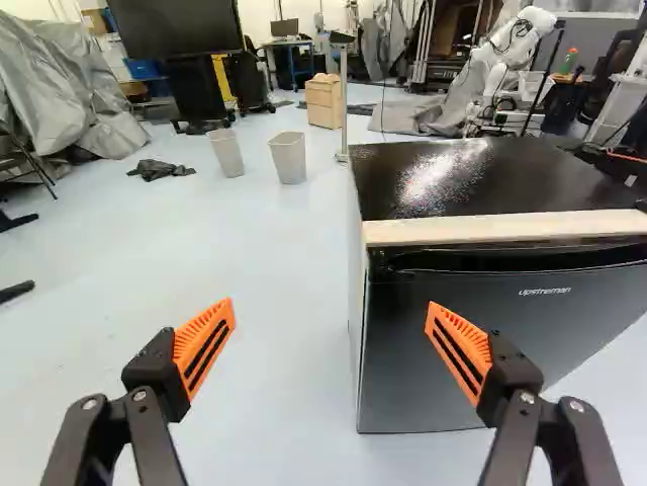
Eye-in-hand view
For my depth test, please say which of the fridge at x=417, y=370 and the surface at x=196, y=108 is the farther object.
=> The surface at x=196, y=108.
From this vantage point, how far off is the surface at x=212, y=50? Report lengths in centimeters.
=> 306 cm.
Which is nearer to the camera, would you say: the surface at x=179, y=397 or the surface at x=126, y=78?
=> The surface at x=179, y=397.
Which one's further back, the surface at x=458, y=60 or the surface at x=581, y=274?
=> The surface at x=458, y=60.
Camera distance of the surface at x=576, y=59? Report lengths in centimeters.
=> 222 cm.
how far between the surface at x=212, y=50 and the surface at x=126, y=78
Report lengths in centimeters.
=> 249 cm.
